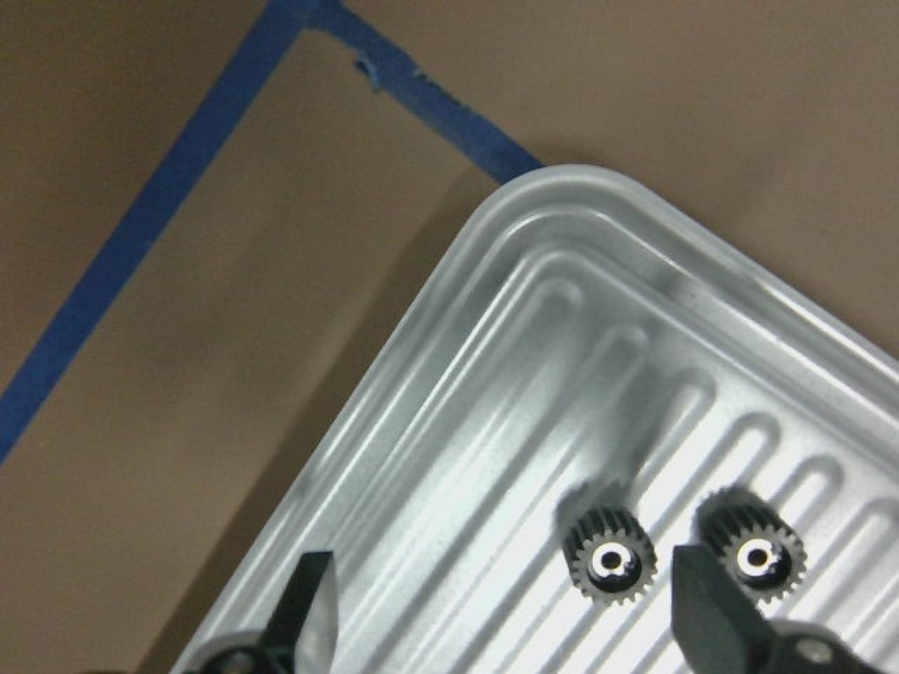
In this wrist-camera shot, is the tray at (464, 330) to the right or the left of the bearing gear at (610, 558)?
(A) right
(B) left
Answer: B
Compared with the bearing gear at (610, 558), is the tray at (464, 330) down or up in the picture?
(A) down
(B) up
Answer: B
